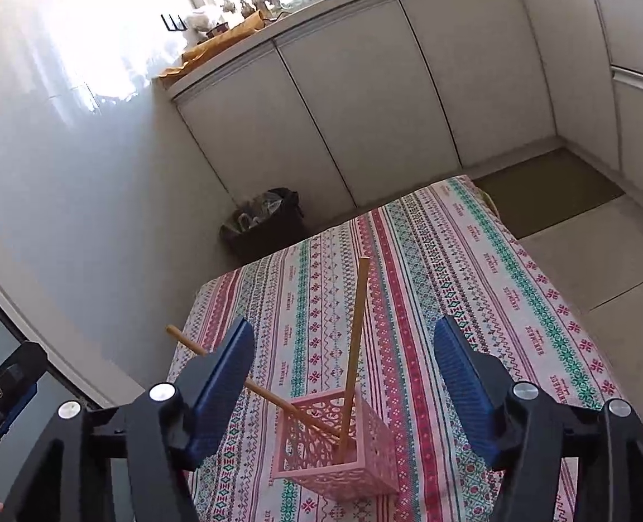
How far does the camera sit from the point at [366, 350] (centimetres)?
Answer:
~41.5 centimetres.
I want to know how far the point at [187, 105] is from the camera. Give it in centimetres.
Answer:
~100.3 centimetres.
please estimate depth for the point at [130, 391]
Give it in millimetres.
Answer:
~456 millimetres.
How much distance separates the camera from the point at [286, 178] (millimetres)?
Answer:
~1148 millimetres.
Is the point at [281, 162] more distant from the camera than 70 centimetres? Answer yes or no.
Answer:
Yes.
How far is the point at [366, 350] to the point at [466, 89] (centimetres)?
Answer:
~91.3 centimetres.
